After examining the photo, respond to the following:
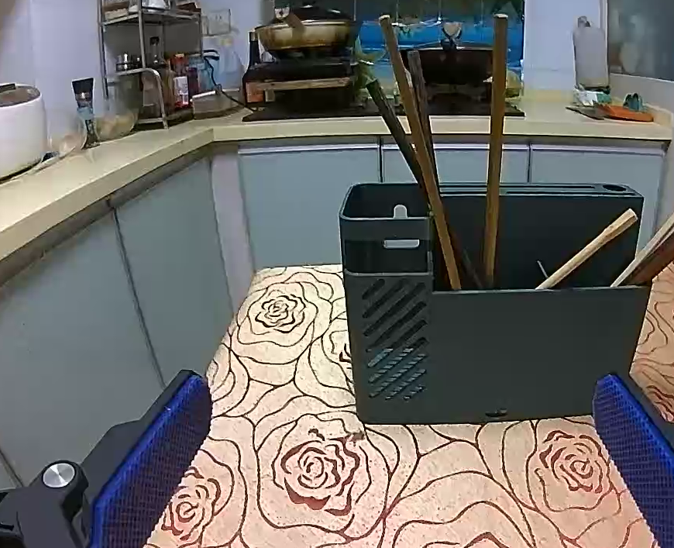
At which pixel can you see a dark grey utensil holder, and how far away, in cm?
(501, 328), 29.8 cm

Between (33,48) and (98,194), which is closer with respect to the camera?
(98,194)

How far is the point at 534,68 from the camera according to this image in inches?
57.63

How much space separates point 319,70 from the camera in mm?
1208

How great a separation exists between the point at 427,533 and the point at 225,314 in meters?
1.15

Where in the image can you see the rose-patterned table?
[400,545]

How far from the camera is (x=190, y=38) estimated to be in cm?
153.6

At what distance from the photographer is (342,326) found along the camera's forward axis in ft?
1.59

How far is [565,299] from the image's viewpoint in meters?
0.28

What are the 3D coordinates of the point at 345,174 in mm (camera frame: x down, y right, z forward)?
(-247, 18, 1169)

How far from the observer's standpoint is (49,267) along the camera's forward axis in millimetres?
633

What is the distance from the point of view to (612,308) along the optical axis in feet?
0.92

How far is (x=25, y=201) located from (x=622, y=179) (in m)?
1.31

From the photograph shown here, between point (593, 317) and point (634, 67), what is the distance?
4.359 ft

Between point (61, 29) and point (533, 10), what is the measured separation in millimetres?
1504

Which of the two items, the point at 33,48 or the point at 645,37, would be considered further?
the point at 645,37

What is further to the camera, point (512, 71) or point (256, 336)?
point (512, 71)

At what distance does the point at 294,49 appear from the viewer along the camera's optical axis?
125.0 centimetres

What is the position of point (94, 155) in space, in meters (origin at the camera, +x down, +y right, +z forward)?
(-0.264, -0.576, 0.992)
